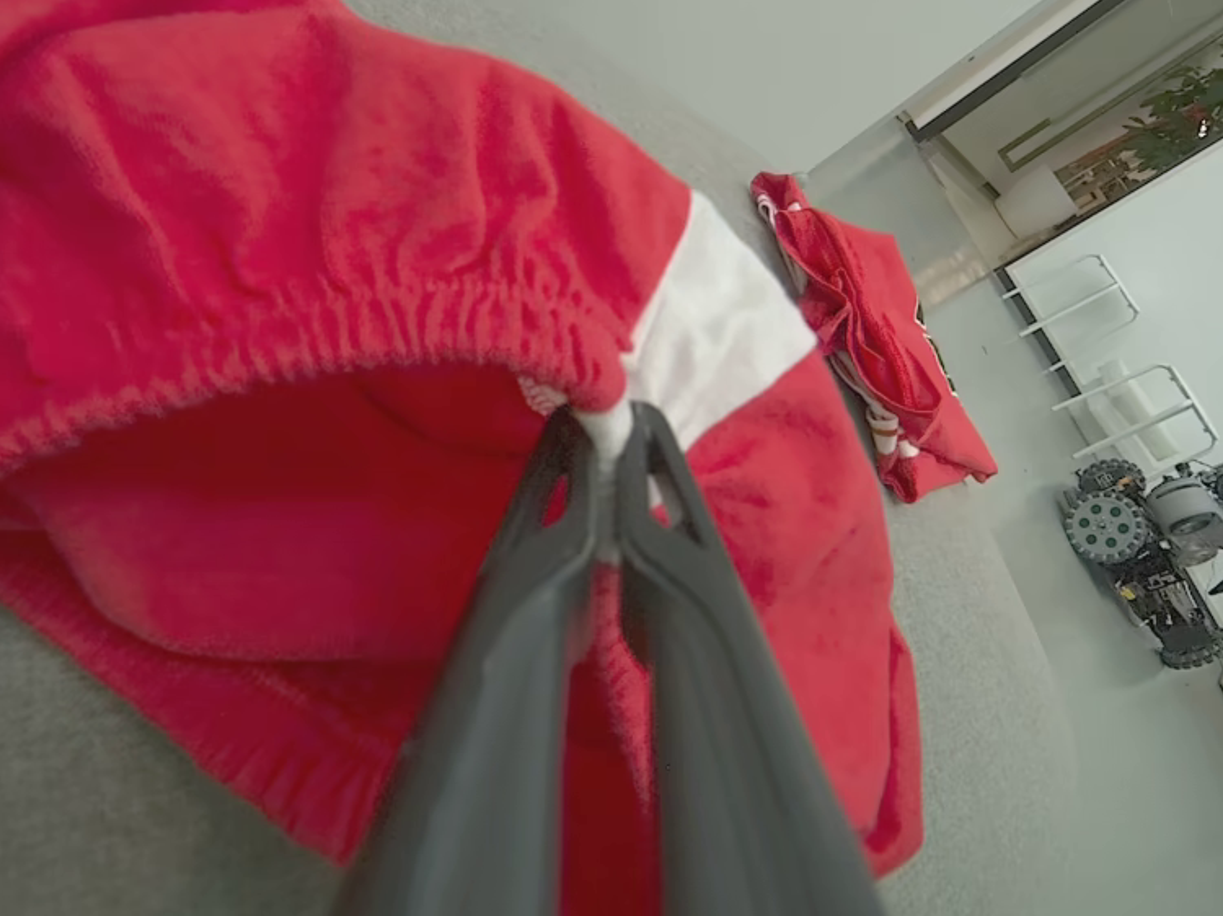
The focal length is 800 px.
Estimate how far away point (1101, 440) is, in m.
3.027
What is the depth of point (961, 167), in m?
4.243
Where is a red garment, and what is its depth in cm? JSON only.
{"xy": [69, 258], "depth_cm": 8.2}
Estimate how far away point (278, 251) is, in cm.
8.7
